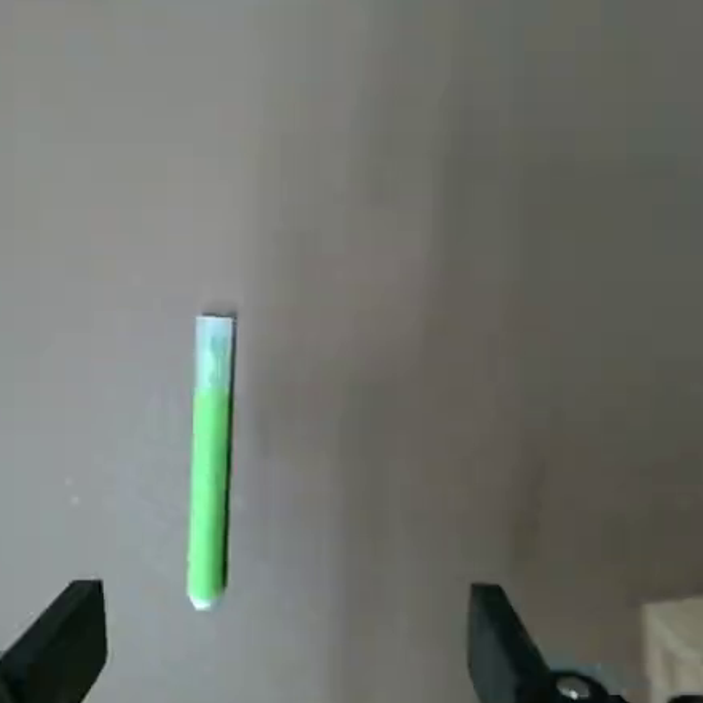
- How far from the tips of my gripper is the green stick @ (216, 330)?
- About 13.6 cm.
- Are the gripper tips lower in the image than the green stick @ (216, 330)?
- Yes.
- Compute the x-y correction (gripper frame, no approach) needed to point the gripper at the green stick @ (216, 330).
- 3.9 cm left, then 6.2 cm up.
